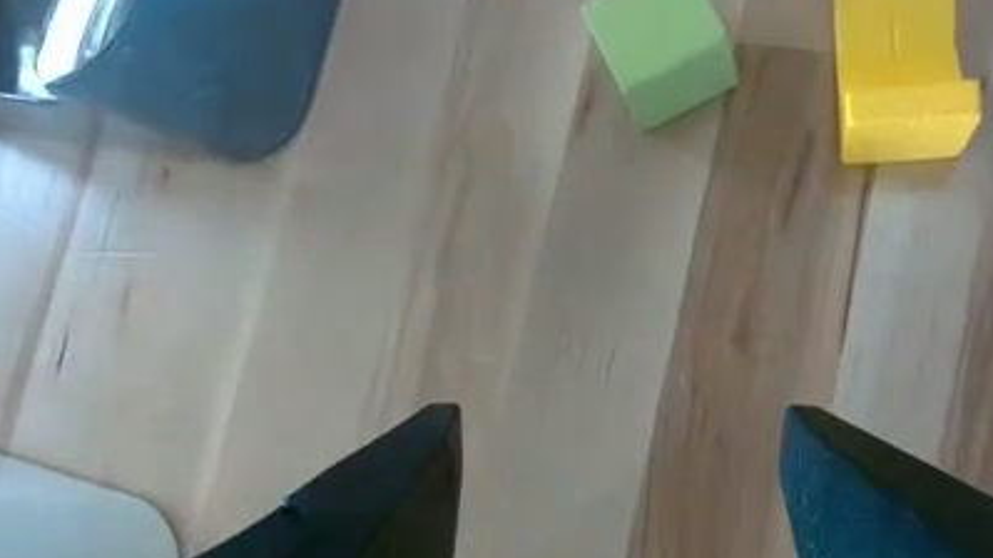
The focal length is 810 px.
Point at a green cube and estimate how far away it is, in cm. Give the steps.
Location: (658, 28)
Opposite edges: (609, 70), (715, 15)
Apparent size = √((715 − 609)² + (70 − 15)²) = 119 px
Actual size ≈ 3.0 cm
Distance from the camera = focal length × actual size / apparent size = 810 × 3.0 / 119 = 20.4 cm
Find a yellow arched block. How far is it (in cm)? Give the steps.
Location: (907, 90)
Opposite edges: (837, 28), (954, 21)
Apparent size = √((954 − 837)² + (28 − 21)²) = 117 px
Actual size ≈ 2.9 cm
Distance from the camera = focal length × actual size / apparent size = 810 × 2.9 / 117 = 20.1 cm
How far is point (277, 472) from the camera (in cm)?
25.2
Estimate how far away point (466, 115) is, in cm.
25.6
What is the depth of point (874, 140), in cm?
20.2
